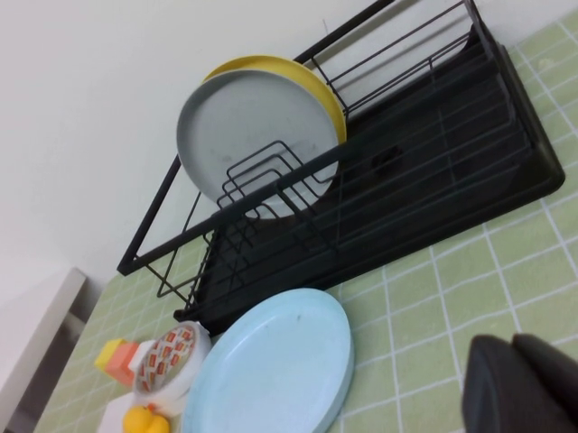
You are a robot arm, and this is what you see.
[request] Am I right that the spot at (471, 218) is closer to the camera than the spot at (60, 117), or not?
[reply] yes
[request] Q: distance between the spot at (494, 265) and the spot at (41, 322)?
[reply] 71.3 centimeters
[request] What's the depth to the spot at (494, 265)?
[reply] 39.4 centimeters
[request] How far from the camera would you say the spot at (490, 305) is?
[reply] 37.2 centimeters
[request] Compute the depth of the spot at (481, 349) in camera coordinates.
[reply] 10.7 centimeters
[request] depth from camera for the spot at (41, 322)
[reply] 85.6 centimeters
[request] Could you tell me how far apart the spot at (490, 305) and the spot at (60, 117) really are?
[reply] 64.5 centimeters
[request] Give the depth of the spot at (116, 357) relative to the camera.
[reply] 61.3 centimeters
